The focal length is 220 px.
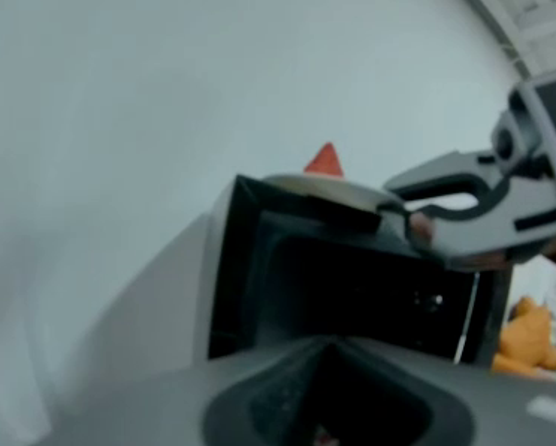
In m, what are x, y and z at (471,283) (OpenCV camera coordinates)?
(0.297, 0.097, 0.261)

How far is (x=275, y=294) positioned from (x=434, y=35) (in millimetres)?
1262

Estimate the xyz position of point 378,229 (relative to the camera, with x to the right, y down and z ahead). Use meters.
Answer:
(0.091, 0.006, 0.190)

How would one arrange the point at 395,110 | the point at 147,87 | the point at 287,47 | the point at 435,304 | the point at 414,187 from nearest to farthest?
the point at 414,187 → the point at 435,304 → the point at 147,87 → the point at 287,47 → the point at 395,110

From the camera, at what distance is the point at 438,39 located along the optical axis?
0.704 m

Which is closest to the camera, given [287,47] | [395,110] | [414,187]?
[414,187]

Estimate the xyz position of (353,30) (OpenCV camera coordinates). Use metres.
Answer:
(0.215, -0.642, 0.582)

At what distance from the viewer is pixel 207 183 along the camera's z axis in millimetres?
495

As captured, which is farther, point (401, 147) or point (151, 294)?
point (401, 147)

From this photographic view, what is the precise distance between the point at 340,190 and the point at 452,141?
91.3cm

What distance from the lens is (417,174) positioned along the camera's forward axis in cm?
15.8

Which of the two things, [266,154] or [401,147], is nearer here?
[266,154]

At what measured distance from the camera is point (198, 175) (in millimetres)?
489

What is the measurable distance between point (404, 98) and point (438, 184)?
705 mm

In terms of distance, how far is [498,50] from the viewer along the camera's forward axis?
35.77 inches

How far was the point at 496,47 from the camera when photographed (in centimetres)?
90.1

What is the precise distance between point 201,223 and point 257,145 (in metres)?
0.216

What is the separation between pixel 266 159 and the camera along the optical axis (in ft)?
1.722

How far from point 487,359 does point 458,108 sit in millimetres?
1019

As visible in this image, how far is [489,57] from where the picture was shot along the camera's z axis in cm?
85.4

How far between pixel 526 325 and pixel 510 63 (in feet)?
6.585

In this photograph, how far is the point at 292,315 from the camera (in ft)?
1.646
